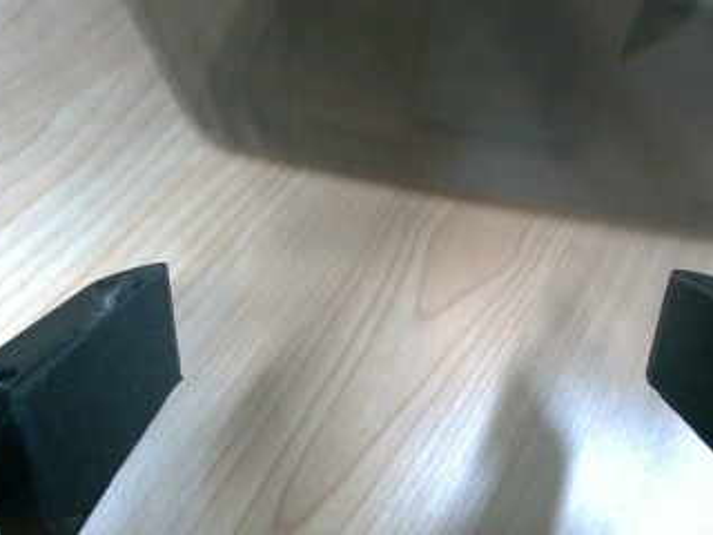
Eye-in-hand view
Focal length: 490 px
(1) How much distance separates the camera from the surface at (181, 266) (cm)?
Solution: 13.1
(2) Of the two, the surface at (435, 491) and the surface at (186, 192), which is closest to the camera?
Solution: surface at (435, 491)
(3) For the surface at (435, 219) and the surface at (462, 366), whose distance to the camera is larger?
Solution: surface at (435, 219)
